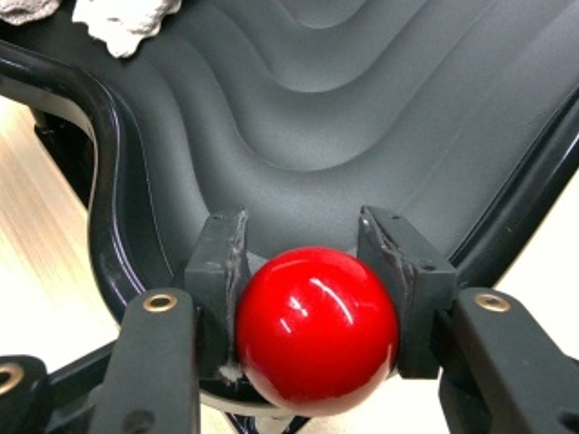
the spot at pixel 348,78 distance to camera (inches): 6.8
the spot at pixel 266,47 z distance from camera (inches): 7.4
range to the spot at pixel 471,396 (inches): 2.7
the spot at pixel 292,46 camera distance (inches): 7.2
depth of the spot at pixel 277,304 (inches): 3.0
straight-line distance the spot at pixel 71,210 to the spot at pixel 266,47 (inches): 6.6
the spot at pixel 292,46–the spot at pixel 348,78 distance (inches): 1.3
